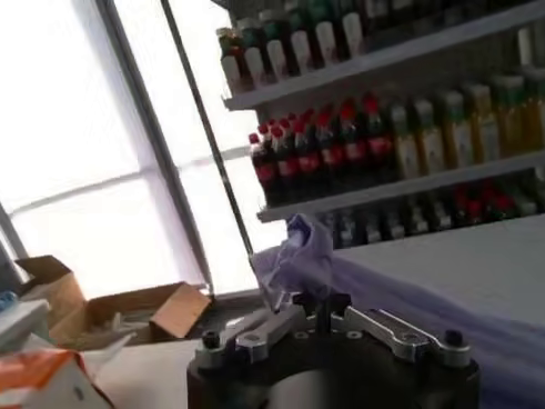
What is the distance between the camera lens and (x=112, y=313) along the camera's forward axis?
7.405ft

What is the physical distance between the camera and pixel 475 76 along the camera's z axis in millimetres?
1123

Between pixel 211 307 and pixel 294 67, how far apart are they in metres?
1.57

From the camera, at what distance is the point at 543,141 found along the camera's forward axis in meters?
0.92

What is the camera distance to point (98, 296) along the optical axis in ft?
7.58

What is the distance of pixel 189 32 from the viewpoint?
5.488ft

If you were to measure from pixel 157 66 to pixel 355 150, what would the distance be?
122.5 centimetres

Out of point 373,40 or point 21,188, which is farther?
point 21,188

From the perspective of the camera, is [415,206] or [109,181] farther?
[109,181]

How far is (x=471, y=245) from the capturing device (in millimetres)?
472

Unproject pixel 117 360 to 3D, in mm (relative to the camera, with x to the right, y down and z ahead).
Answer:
(-204, 205, 491)

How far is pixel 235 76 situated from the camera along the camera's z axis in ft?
3.63

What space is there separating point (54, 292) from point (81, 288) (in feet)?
1.07

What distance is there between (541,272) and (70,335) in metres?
2.36

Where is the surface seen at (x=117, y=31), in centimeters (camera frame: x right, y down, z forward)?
(-73.1, -81.4, 178.5)

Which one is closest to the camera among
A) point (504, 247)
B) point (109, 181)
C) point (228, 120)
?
point (504, 247)

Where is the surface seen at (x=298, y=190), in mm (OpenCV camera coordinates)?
(82, -43, 1148)

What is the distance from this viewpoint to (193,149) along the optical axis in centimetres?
192.7

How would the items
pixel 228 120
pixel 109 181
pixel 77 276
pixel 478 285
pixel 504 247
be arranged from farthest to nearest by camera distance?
pixel 77 276 → pixel 109 181 → pixel 228 120 → pixel 504 247 → pixel 478 285

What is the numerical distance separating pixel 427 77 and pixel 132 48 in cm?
137.8

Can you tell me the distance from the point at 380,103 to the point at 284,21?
40.4cm

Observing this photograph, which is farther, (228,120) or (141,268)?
(141,268)

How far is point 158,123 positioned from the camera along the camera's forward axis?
1926mm
